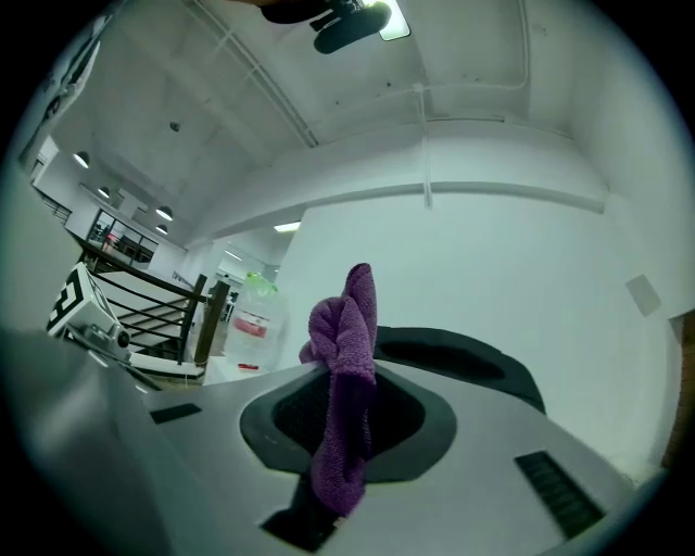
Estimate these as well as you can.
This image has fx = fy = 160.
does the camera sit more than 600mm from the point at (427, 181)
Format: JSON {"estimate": true}
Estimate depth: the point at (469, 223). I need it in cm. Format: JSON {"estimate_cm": 74.9}
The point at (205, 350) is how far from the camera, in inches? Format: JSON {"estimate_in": 62.3}
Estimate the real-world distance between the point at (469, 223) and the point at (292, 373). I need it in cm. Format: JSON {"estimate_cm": 101.7}
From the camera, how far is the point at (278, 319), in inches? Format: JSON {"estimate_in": 33.4}
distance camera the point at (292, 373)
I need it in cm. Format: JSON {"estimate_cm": 8.5}
